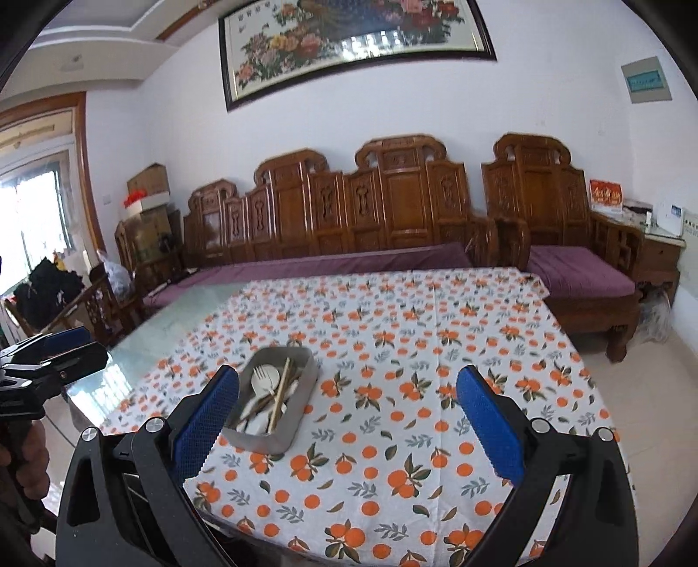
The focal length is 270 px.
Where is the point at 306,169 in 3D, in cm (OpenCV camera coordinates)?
(-25.6, -77.4, 153.3)

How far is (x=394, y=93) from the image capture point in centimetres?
123.4

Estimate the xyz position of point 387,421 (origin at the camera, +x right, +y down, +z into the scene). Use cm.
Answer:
(6.0, 19.3, 37.2)

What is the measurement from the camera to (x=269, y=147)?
5.130 feet

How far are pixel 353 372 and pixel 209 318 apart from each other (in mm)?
569

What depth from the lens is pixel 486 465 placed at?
0.264 metres

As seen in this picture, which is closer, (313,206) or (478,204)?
(478,204)

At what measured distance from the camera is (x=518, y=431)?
64 millimetres

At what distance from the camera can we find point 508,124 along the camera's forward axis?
3.672ft

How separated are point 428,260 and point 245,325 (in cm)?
89.0

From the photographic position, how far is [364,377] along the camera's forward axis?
475 mm

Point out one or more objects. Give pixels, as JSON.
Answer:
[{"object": "chopsticks", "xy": [280, 401]}]

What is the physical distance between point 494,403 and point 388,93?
1690mm

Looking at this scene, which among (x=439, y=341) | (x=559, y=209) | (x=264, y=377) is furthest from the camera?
(x=559, y=209)

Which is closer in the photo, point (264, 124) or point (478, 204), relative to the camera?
point (478, 204)

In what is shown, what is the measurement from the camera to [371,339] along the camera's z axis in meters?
0.579

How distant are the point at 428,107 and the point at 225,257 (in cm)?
171.2

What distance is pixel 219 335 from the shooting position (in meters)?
0.695
